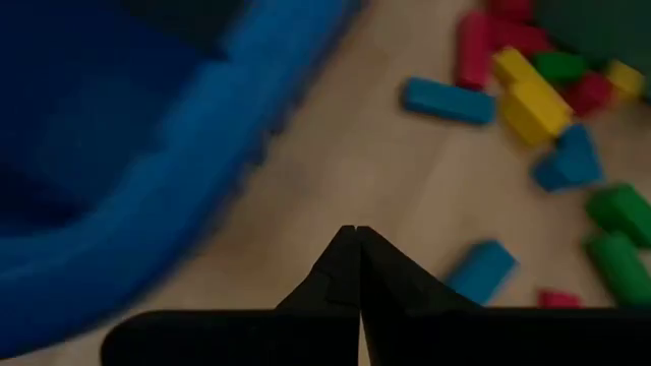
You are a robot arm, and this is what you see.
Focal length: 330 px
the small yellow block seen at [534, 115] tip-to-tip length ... 6.1 centimetres.
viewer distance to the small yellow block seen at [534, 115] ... 31.1 centimetres.
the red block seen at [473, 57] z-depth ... 32.0 centimetres.
